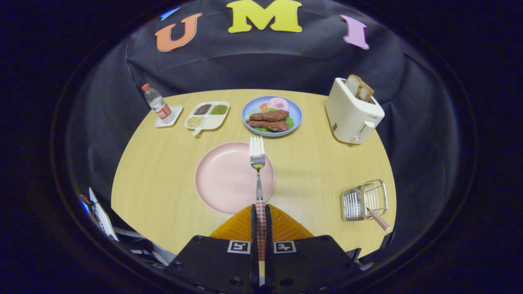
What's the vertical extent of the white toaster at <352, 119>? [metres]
It stands 0.178 m high.
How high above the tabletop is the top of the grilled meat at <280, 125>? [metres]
Its top is 0.037 m up.
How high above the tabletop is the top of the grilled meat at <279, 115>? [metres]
It reaches 0.043 m.
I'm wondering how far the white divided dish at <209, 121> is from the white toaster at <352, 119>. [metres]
roughly 0.455 m
